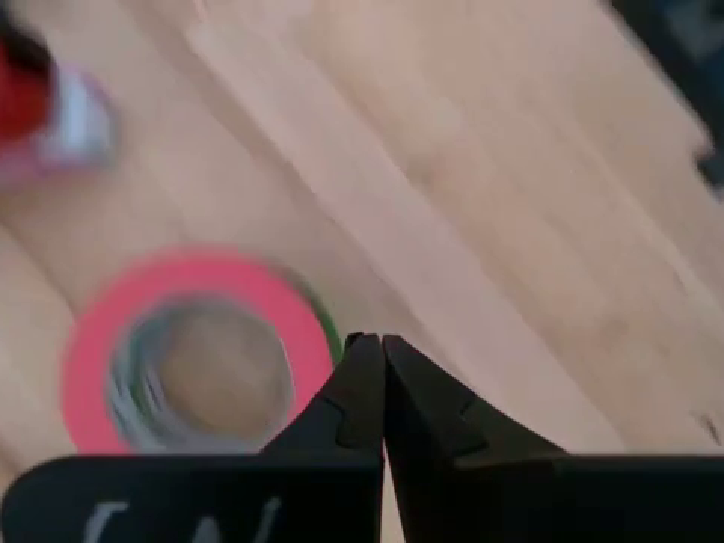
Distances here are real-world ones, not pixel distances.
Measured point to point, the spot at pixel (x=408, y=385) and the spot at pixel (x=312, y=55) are twenty-three centimetres apart.
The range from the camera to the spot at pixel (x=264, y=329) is twenty-five centimetres.
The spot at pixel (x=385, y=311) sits twenty-six centimetres from the camera.
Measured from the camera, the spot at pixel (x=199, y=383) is twenty-five centimetres away.
